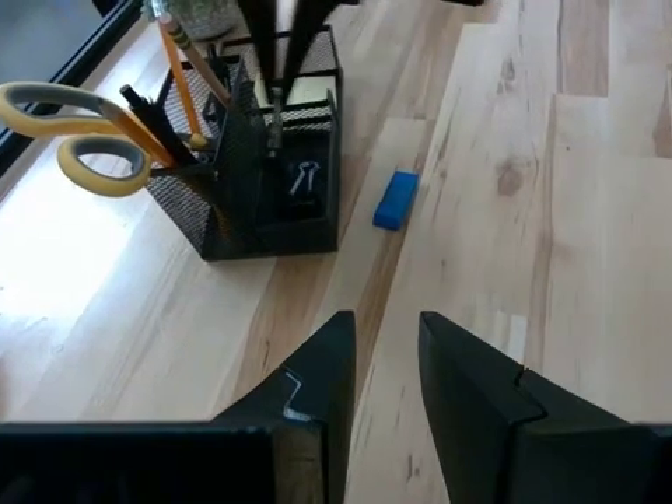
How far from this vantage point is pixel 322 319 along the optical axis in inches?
11.95

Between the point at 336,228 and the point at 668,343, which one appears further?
the point at 336,228

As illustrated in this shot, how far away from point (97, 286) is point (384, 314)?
0.742ft

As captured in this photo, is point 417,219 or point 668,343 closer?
point 668,343

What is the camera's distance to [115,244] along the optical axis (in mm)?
379

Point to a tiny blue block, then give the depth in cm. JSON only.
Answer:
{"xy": [392, 199], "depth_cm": 33.9}

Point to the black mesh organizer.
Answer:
(269, 226)

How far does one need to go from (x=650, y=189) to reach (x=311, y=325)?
25.5cm

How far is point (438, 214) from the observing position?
0.33 metres

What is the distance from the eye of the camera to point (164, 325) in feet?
1.07

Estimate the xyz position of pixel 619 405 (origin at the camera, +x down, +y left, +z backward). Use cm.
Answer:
(8.4, -15.5, -24.0)

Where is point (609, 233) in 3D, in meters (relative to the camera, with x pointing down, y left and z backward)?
(-0.013, -0.185, -0.297)

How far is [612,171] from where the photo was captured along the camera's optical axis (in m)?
0.32

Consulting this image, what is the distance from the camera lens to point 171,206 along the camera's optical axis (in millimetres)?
296

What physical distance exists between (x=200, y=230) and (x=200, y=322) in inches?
2.55

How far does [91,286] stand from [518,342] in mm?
315

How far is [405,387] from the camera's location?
0.881 ft

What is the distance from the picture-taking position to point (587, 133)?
346mm

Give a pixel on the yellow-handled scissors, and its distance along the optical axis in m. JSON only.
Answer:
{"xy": [77, 129], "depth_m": 0.221}

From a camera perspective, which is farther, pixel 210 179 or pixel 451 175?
pixel 451 175
